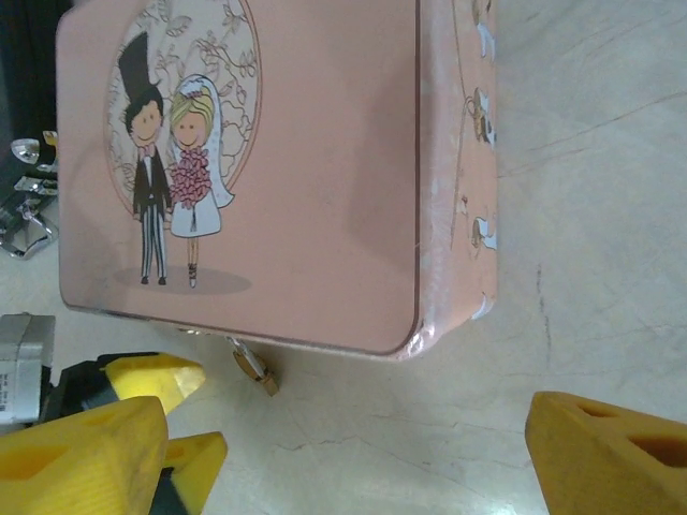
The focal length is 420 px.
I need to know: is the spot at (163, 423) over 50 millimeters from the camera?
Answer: Yep.
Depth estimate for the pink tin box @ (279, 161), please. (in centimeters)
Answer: 15.4 centimeters.
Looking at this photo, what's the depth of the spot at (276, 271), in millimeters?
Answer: 156 millimeters.
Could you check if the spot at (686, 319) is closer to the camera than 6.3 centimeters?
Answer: Nope.
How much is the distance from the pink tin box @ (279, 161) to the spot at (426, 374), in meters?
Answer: 0.131 meters.
